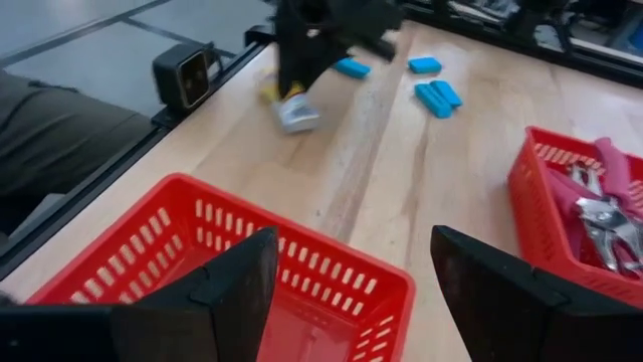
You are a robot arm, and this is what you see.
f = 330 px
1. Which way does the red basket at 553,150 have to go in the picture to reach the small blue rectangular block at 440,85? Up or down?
up
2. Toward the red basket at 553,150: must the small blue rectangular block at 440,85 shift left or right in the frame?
right
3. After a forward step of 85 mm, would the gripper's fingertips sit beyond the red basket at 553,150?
no
